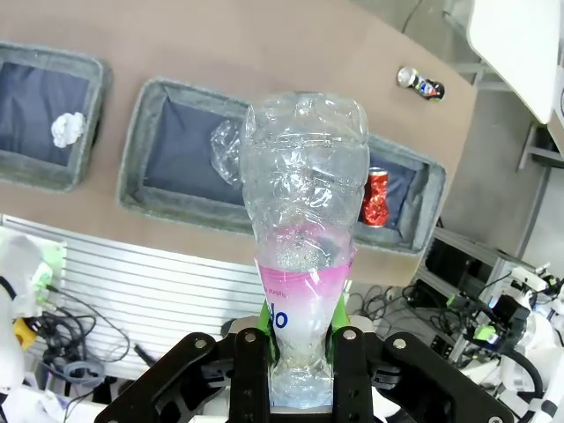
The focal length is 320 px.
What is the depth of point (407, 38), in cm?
62.1
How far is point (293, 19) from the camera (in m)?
0.535
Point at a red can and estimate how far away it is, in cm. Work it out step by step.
Position in the image: (374, 211)
Edges: (374, 166), (374, 226)
Apparent size = 226 - 166 = 60 px
Real size: about 13.2 cm
Distance = focal length * real size / apparent size = 320 * 13.2 / 60 = 70.4 cm
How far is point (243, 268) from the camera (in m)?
0.812
